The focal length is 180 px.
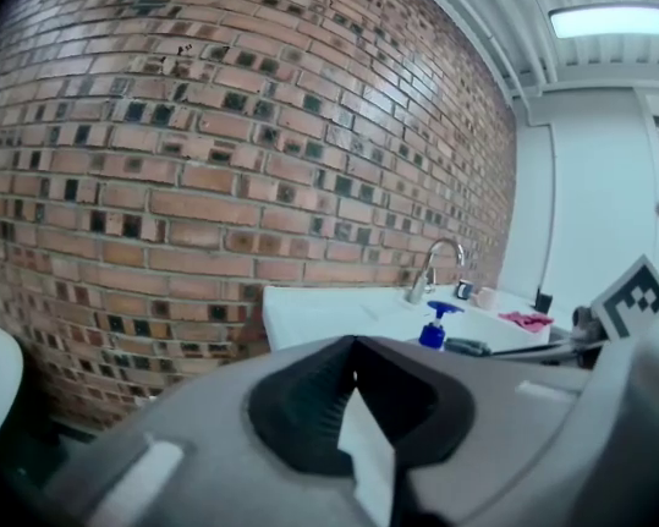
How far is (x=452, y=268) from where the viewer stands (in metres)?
0.81

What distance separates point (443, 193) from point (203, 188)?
80.4cm

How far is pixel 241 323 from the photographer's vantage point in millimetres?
443

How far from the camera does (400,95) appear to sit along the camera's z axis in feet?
1.43

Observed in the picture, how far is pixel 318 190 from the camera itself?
1.418 ft

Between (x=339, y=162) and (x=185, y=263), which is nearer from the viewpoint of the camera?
(x=185, y=263)

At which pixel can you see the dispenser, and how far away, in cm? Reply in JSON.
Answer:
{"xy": [435, 325], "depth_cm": 19.3}

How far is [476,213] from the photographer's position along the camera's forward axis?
0.80 m

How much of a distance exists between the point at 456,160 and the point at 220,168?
89.0 cm

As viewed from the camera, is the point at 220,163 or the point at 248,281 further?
the point at 248,281

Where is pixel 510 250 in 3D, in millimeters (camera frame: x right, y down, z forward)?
(1586, -84, 1186)

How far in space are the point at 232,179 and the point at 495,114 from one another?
1.67 meters

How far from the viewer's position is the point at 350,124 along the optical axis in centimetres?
40.9

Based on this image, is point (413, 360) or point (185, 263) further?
point (185, 263)

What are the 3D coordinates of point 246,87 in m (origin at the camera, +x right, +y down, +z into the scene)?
(-0.195, -0.383, 0.287)

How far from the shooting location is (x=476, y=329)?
0.58 metres

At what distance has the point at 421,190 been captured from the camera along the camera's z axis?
0.58 meters

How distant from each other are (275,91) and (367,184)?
0.34 m
